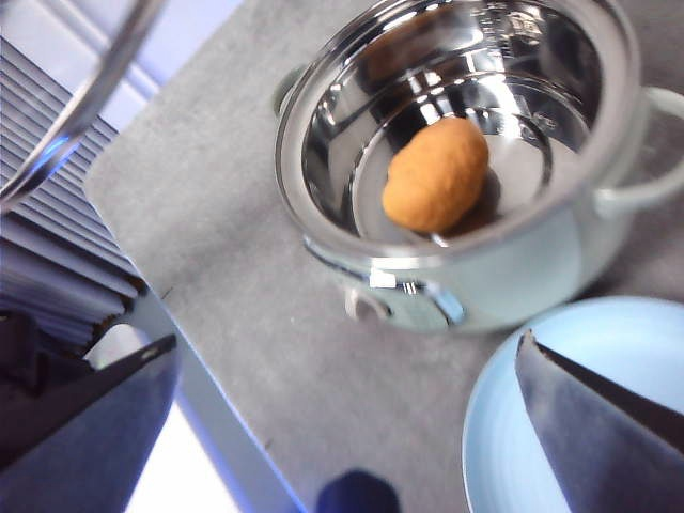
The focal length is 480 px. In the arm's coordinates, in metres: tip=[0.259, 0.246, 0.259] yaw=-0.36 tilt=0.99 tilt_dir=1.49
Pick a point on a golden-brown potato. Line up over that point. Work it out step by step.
Golden-brown potato: pixel (436, 174)
Where the gripper would land: (484, 472)
Offset right in the image ≈ 0.008 m (as if seen from straight overhead; perspective puts the point's pixel left of the landing spot)
Offset up in the image ≈ 0.171 m
Image right, in the arm's axes = (cos(yaw), sin(yaw)) = (cos(-0.36), sin(-0.36)) = (0.936, -0.352)
Image up, in the arm's axes = (-sin(yaw), cos(yaw)) = (0.352, 0.936)
Move = offset right × image right + offset up × image up = 0.008 × (0.936, -0.352) + 0.171 × (0.352, 0.936) = (0.068, 0.157) m
Target = tip + move = (0.259, 0.246) + (0.068, 0.157) = (0.327, 0.403) m
Distance to move = √(0.068² + 0.157²) = 0.171 m
Already lined up (within 0.02 m)? 0.171 ≥ 0.02, so no
